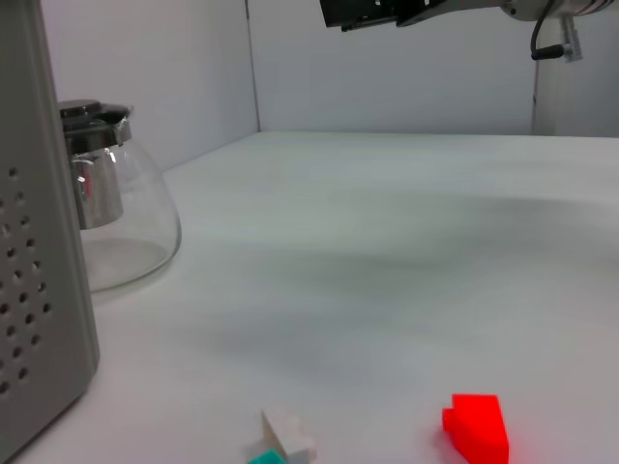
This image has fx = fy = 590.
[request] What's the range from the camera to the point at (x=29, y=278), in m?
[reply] around 0.250 m
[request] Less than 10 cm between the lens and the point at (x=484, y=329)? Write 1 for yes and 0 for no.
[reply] 0
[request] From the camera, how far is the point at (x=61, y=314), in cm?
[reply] around 26.8 cm
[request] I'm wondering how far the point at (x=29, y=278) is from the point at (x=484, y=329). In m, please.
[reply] around 0.235 m
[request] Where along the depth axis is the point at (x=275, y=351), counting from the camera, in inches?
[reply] around 12.9 in
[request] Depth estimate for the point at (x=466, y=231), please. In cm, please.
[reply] around 47.3 cm
